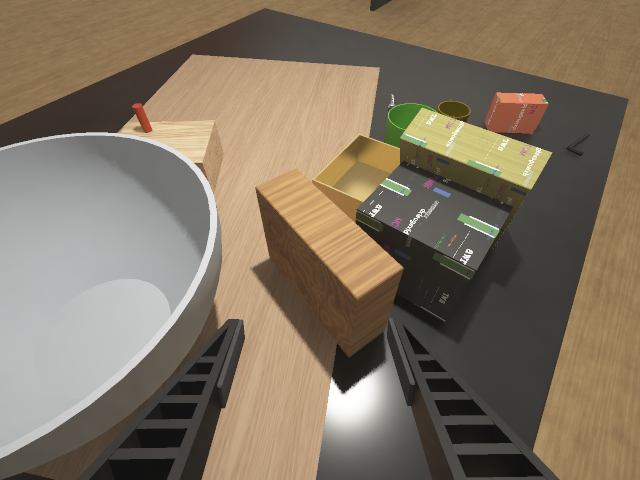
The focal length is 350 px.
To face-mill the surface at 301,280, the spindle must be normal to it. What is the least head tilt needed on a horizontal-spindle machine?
0 deg
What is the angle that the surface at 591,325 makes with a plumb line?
90 deg
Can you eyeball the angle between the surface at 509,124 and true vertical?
0 deg
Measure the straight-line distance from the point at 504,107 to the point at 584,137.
12 cm
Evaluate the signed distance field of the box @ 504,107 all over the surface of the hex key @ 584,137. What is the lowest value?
4 cm
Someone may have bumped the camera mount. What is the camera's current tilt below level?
50 deg
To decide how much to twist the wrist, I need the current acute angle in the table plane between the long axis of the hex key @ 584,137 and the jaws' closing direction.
37 deg
